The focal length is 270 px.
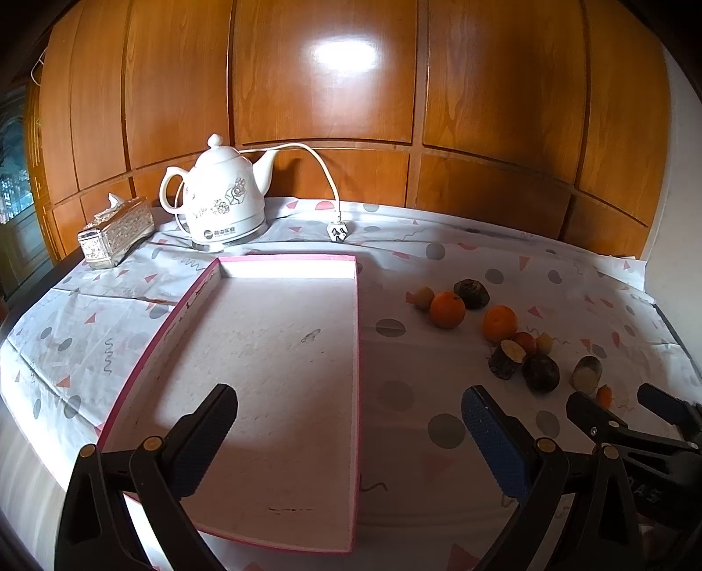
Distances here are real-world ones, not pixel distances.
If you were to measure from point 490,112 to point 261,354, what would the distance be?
56.1cm

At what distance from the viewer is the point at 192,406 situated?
182 mm

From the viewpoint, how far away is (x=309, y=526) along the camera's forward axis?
12.1 centimetres

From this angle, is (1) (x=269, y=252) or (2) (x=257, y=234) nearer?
(1) (x=269, y=252)

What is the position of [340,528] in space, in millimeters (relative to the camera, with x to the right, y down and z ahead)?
(-5, 133, 120)

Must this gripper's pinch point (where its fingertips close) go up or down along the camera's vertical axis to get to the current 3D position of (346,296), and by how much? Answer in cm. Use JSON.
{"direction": "up", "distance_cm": 4.5}

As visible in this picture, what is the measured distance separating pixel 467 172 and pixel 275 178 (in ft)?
1.301

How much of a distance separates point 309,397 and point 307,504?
85 millimetres

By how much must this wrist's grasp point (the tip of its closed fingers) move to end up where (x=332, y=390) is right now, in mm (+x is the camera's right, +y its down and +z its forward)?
(-13, 32, 76)

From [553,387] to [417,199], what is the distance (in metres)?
0.434

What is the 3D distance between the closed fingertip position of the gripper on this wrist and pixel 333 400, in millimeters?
78

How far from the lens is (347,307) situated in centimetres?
28.9

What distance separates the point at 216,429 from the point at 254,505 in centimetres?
9.4

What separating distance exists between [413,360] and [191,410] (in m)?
0.197

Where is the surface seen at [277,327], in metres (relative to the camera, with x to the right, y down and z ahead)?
(-0.072, 0.022, 0.262)

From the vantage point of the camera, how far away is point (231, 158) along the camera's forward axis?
1.200ft

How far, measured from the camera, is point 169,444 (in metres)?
0.060

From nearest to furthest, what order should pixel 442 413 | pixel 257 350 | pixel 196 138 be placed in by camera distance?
pixel 442 413
pixel 257 350
pixel 196 138

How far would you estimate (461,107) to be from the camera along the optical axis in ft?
1.225

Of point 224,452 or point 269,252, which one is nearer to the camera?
point 224,452

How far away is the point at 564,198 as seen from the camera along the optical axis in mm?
428

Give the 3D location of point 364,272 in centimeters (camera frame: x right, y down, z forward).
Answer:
(2.1, -4.4, 34.9)

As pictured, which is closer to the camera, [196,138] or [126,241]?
[126,241]

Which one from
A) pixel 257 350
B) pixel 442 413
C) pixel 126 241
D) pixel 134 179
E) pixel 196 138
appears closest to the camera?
pixel 442 413

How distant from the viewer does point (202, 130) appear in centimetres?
44.9

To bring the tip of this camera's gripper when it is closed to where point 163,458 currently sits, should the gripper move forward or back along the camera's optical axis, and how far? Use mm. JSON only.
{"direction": "back", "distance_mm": 77}

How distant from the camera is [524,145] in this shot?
388 mm
